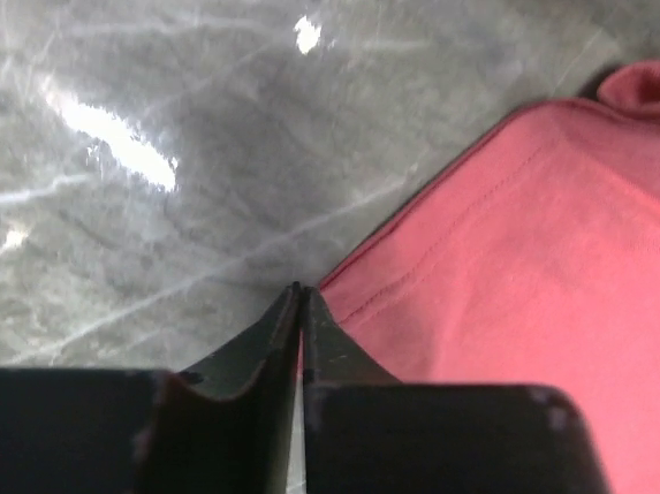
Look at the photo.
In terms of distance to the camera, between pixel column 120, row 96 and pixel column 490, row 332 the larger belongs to pixel column 490, row 332.
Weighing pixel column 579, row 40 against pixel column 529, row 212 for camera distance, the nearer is pixel column 579, row 40.
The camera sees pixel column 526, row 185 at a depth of 15.1 centimeters.
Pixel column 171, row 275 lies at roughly 14.2 centimeters from the camera.
